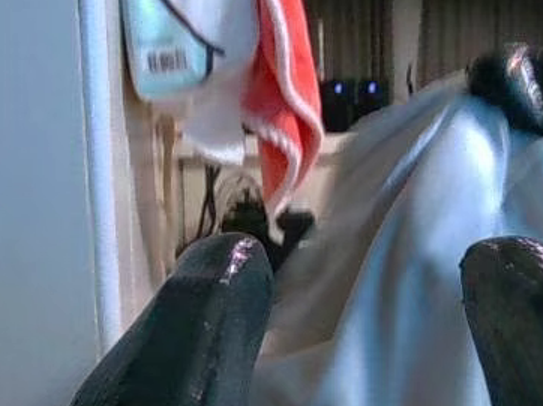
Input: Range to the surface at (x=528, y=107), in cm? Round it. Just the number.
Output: 15
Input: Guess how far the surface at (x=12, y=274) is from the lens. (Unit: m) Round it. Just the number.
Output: 0.37
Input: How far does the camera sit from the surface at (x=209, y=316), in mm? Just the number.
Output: 72
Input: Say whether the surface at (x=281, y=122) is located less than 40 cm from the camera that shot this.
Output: no
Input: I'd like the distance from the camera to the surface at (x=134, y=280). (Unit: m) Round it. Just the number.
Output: 0.45
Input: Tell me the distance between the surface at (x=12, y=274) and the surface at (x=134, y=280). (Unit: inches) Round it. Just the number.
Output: 4
